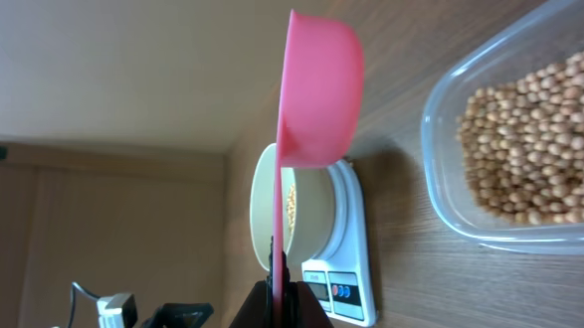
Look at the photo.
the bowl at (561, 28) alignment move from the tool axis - right 14.1 centimetres; up 7.3 centimetres
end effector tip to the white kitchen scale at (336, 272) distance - 33.8 centimetres
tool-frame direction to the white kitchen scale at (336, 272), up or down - down
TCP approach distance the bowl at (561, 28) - 11.0 centimetres
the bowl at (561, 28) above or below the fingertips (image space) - above
